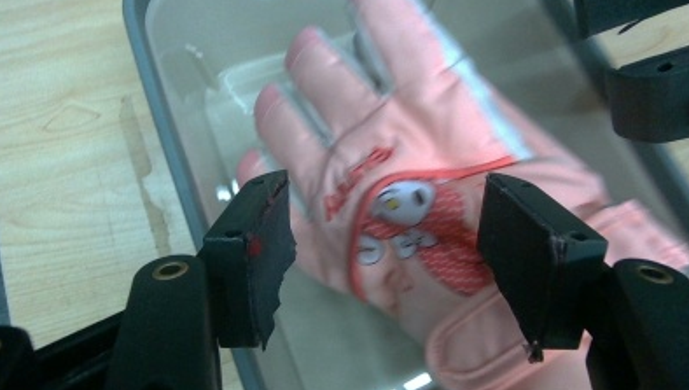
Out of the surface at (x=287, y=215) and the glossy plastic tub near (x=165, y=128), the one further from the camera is the glossy plastic tub near (x=165, y=128).
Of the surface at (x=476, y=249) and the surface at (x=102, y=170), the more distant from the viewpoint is the surface at (x=102, y=170).
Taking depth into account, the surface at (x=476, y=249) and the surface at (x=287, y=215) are 5.4 cm apart.
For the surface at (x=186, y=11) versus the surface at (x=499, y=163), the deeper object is the surface at (x=186, y=11).
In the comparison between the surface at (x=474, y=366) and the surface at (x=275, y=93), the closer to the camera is the surface at (x=474, y=366).
